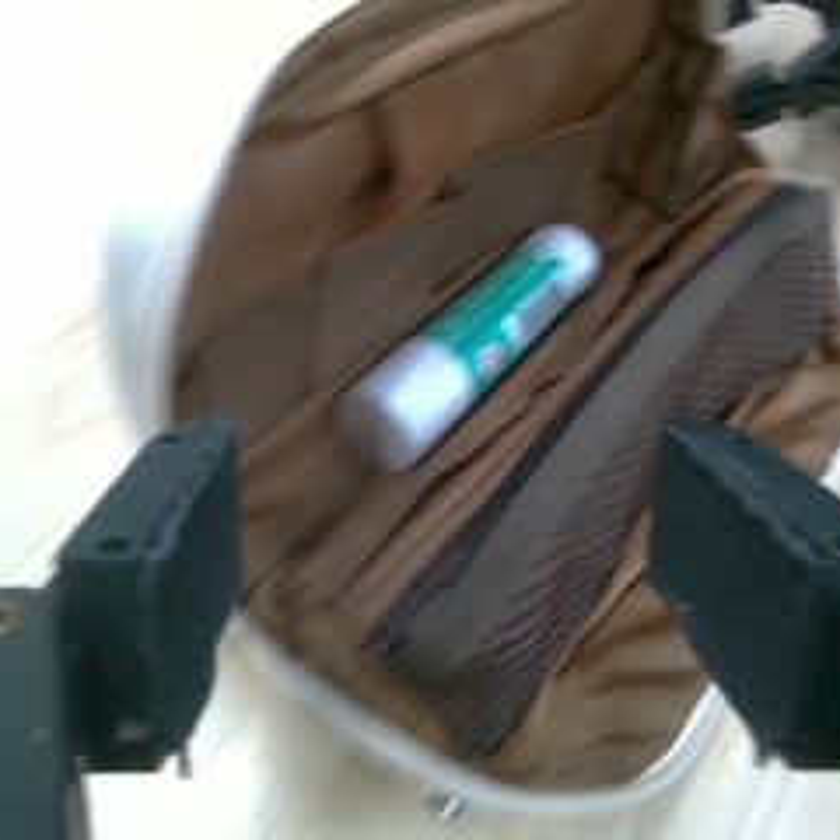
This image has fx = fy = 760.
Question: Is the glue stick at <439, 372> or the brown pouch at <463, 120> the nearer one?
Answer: That's the brown pouch.

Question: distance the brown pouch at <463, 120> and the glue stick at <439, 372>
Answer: 6.2 centimetres or so.

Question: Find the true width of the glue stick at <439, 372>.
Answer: Just about 2.3 centimetres.

